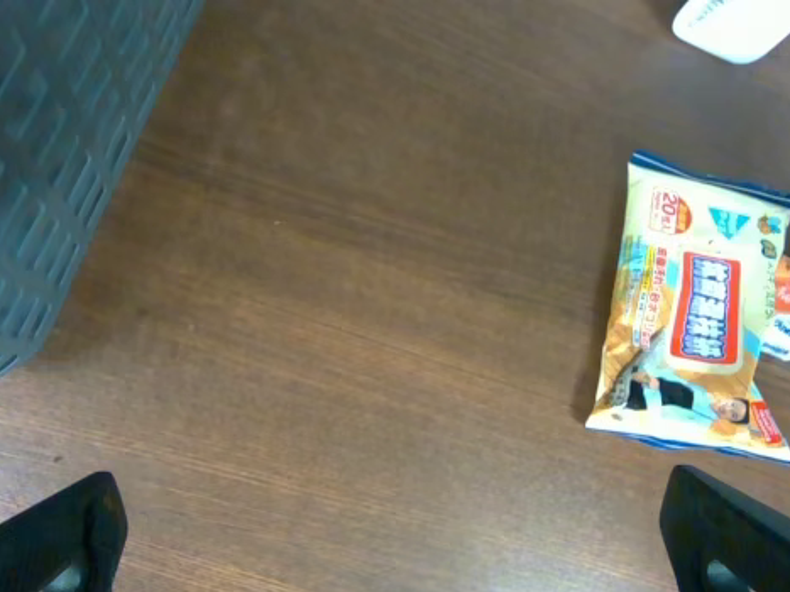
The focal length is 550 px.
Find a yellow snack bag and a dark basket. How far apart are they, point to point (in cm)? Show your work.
Yellow snack bag: pixel (679, 400), depth ≈ 38.1 cm
Dark basket: pixel (7, 85), depth ≈ 18.5 cm
Difference across the image ≈ 35.9 cm
Depth difference = 38.1 - 18.5 = 19.6 cm
Distance = √(difference across the image² + depth difference²) = √(35.9² + 19.6²) = 40.9 cm
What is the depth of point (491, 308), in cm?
40.1
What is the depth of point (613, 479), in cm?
39.5
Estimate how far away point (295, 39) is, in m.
0.41
